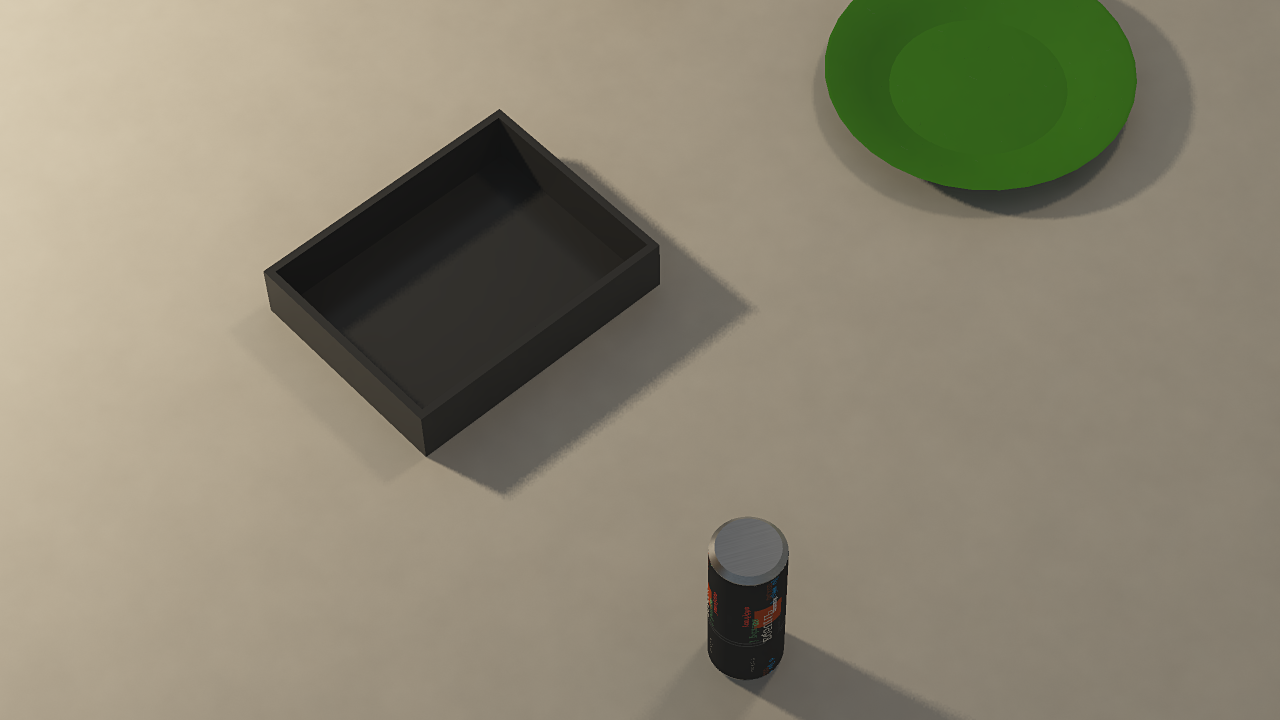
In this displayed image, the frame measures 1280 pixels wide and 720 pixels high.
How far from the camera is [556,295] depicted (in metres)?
2.198

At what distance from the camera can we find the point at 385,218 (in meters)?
2.218

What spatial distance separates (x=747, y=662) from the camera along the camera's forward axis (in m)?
1.981

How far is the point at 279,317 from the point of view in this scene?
219.2cm

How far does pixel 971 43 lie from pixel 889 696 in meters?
0.601

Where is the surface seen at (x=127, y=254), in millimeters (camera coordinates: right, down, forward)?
(-393, -81, 2230)

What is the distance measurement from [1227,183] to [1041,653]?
1.486ft

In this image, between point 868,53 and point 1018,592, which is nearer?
point 1018,592

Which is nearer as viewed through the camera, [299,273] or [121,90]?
[299,273]

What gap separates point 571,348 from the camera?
2.170 m

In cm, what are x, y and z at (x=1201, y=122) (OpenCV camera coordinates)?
(44.2, -18.7, 229.2)

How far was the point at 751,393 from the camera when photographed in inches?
84.49

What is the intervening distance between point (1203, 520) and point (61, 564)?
814mm

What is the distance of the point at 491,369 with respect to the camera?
6.906ft

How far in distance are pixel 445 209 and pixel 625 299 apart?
0.169m

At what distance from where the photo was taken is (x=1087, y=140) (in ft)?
7.415

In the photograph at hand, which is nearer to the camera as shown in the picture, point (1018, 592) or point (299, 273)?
point (1018, 592)
